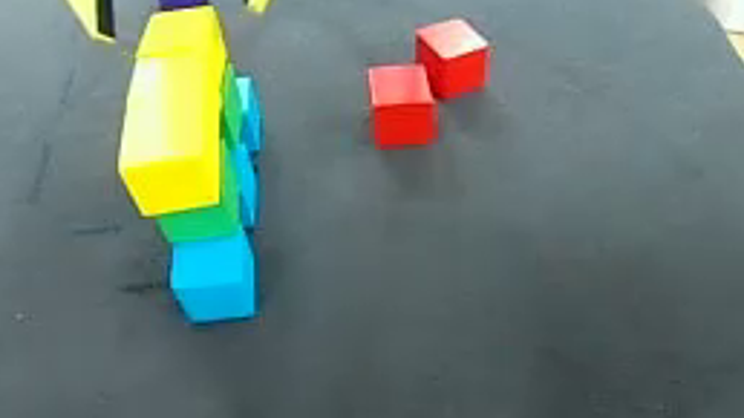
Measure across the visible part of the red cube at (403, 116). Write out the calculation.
Real size: about 4.2 cm
Edge pixels: (398, 64), (407, 145)
Apparent size = sqrt((407 - 398)^2 + (145 - 64)^2) = 81 px
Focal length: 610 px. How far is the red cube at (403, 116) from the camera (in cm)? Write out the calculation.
Distance from the camera = focal length * real size / apparent size = 610 * 4.2 / 81 = 31.6 cm
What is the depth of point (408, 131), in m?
0.30
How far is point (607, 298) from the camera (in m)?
0.26
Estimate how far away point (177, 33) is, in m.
0.23
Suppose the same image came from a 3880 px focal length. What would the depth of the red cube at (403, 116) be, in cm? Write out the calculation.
Distance from the camera = focal length * real size / apparent size = 3880 * 4.2 / 81 = 201.2 cm
